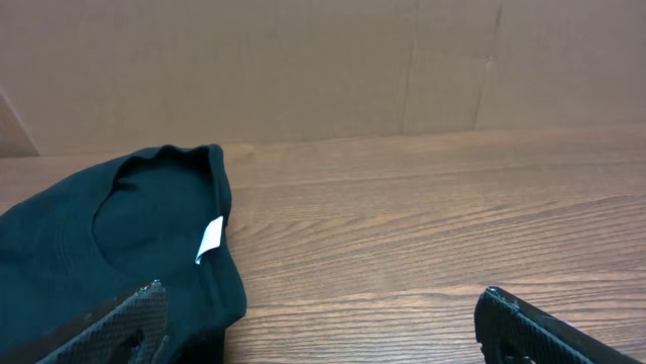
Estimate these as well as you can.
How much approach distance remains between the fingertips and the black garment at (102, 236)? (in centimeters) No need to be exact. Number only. 13
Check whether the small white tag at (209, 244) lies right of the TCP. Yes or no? no
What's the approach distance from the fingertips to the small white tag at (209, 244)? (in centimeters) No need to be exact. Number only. 13
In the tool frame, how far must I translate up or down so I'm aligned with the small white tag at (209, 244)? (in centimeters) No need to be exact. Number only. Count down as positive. 8
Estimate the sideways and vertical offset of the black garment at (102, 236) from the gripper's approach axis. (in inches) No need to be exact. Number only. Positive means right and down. [-6, 3]
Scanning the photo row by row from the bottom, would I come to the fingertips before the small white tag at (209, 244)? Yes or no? yes
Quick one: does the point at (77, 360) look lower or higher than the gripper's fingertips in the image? lower
